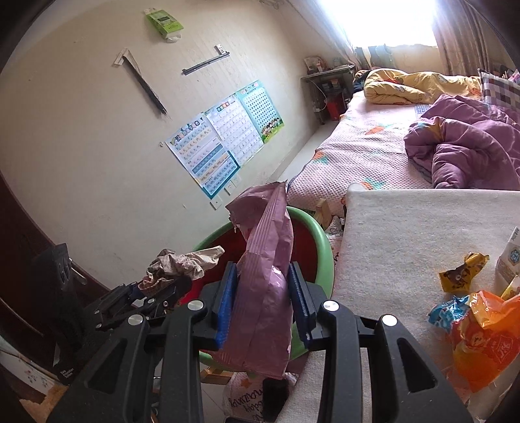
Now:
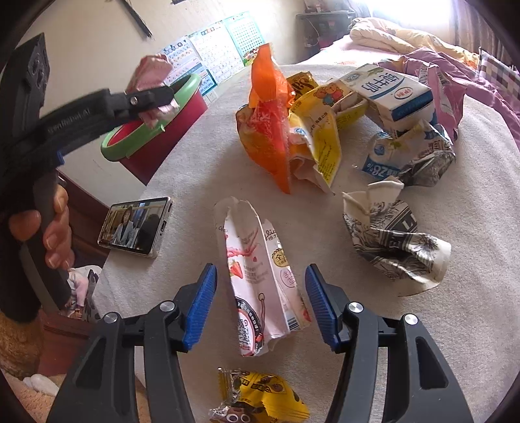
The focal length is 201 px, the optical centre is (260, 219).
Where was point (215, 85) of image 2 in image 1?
[238, 167]
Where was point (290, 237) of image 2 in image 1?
out of view
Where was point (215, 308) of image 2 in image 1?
out of view
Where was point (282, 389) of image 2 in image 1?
out of view
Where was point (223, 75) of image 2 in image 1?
[244, 156]
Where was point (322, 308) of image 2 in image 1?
on the gripper
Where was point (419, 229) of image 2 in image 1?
out of view
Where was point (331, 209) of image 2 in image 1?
out of view
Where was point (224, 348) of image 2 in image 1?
out of view
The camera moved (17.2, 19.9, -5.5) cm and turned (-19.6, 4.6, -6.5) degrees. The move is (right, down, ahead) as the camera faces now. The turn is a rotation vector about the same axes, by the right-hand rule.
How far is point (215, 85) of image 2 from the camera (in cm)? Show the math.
Match in image 1: (238, 167)
Lens distortion: too large to triangulate
Depth ≈ 147.6 cm
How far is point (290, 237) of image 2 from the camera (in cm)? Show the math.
Match in image 1: out of view, so can't triangulate
Depth ≈ 15.5 cm
